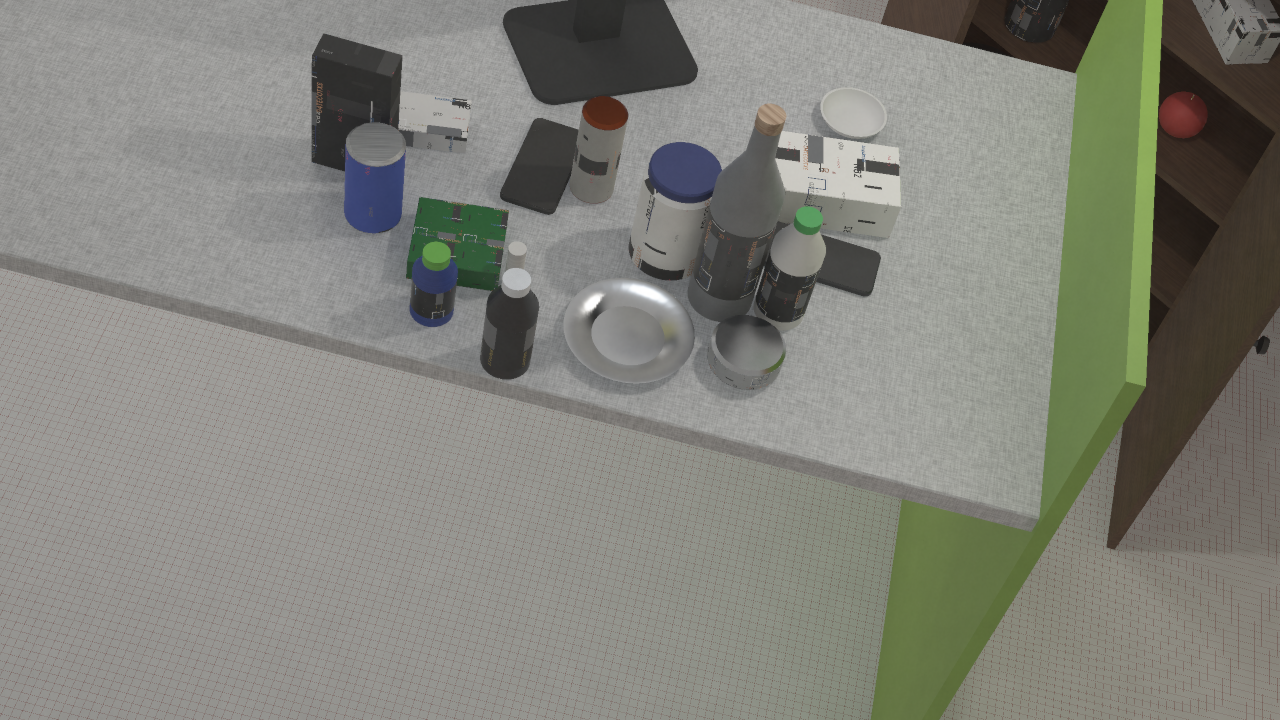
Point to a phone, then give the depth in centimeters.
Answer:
(541, 167), 220.4 centimeters

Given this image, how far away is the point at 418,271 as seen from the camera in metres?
1.995

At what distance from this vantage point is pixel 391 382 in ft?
9.939

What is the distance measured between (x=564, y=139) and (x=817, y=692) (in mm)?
1022

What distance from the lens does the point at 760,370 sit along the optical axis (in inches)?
80.12

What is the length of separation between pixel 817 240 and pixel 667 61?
0.434m

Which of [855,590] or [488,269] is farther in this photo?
[855,590]

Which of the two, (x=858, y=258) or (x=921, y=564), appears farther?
(x=921, y=564)

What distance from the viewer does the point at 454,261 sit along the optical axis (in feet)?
6.785

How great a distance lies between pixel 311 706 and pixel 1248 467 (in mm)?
1638

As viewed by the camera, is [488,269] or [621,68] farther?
[621,68]

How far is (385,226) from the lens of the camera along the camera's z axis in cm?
210.7

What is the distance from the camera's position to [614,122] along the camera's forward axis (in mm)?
2091

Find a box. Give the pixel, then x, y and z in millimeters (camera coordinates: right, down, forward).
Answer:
[840, 182], at (238, -211, 2191)

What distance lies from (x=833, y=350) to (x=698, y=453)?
3.098 feet

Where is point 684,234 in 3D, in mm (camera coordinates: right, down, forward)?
(50, -140, 2067)

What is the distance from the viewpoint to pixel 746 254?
6.621 ft

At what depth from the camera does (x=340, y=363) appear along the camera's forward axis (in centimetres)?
303.7

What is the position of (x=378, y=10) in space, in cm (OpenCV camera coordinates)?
(-33.0, -44.2, 233.5)
